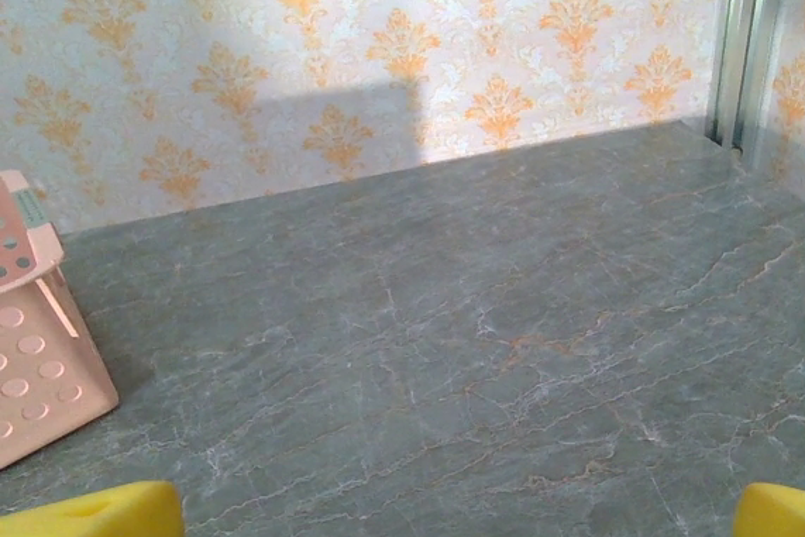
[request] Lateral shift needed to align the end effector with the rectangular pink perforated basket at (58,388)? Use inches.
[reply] 7.3 left
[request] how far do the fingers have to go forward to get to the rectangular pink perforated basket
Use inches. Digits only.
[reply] 5.6
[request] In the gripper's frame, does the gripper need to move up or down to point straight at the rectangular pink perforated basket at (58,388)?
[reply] down
